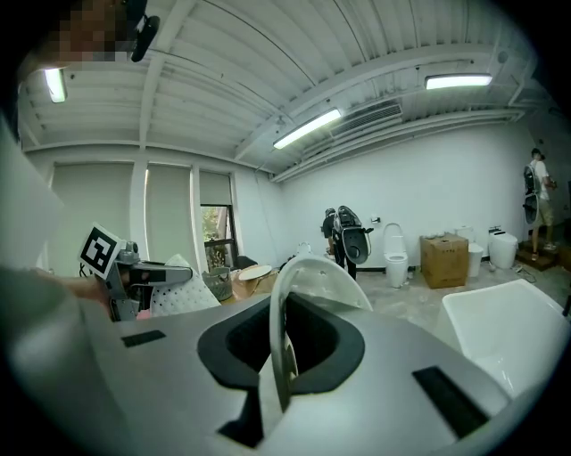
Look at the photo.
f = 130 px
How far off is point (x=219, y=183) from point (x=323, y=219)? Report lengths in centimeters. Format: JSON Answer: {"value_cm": 251.2}
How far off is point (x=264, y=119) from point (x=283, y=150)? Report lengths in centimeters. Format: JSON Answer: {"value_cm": 101.7}
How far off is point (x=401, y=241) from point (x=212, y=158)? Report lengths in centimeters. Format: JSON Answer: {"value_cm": 398.5}
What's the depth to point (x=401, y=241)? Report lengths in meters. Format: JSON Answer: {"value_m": 1.936}
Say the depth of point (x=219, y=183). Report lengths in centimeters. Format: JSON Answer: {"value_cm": 268.3}
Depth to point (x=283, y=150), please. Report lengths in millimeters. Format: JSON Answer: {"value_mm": 2828}
